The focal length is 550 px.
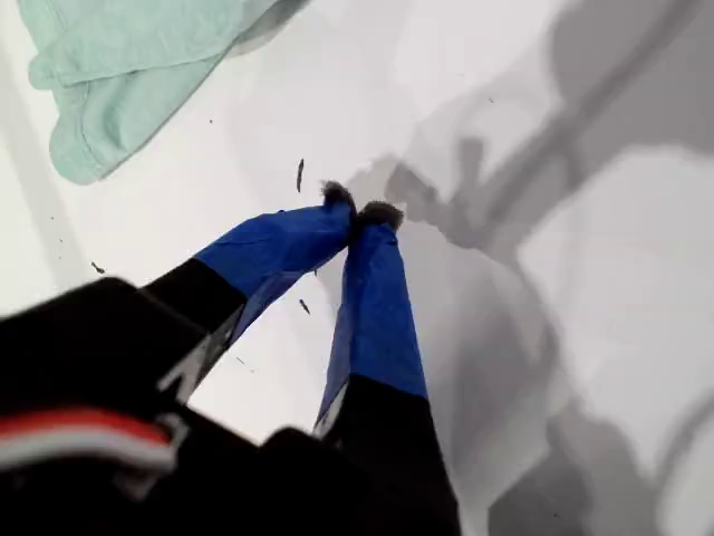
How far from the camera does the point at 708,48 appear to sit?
13.0cm

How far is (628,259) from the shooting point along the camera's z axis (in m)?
0.147

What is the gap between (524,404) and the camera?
17.1 cm

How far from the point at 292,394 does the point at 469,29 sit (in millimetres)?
149

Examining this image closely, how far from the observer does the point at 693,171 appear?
0.445 ft

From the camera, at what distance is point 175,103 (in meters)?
0.222

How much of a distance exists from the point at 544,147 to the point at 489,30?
1.45 inches

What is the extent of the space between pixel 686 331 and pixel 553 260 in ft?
0.122

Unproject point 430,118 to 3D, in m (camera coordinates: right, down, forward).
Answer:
(0.024, -0.046, 0.170)

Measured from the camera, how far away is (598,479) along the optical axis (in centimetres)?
16.3

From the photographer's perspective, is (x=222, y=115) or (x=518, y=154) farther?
(x=222, y=115)

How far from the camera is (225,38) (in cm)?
19.3

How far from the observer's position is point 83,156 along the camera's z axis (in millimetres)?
246

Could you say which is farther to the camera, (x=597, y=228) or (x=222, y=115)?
(x=222, y=115)

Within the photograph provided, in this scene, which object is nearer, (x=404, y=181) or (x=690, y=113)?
(x=690, y=113)

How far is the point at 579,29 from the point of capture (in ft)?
0.471

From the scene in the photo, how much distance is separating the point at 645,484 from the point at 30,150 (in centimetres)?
31.8

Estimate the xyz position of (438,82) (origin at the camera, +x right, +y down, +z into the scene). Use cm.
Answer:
(2.6, -5.6, 16.7)

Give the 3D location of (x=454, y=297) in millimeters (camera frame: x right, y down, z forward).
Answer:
(33, 10, 177)

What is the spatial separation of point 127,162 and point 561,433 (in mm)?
213

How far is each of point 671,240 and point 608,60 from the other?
49mm
